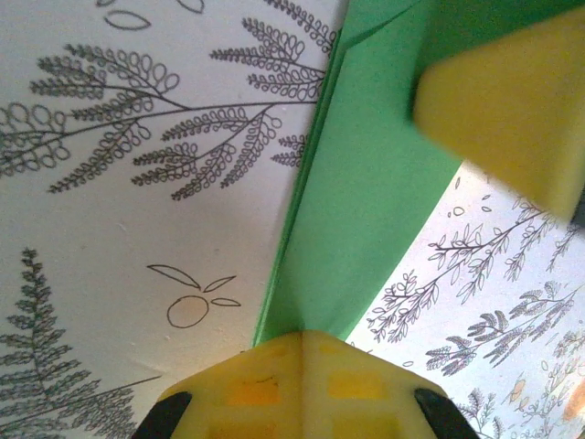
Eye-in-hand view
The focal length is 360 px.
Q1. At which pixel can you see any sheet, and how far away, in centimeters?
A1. <366, 201>, 8.7 centimetres

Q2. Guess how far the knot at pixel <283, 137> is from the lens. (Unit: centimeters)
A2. Not found.

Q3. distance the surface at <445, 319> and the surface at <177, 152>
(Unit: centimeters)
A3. Around 10.8 centimetres.

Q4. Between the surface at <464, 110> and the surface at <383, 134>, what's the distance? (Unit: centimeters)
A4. Around 1.8 centimetres.

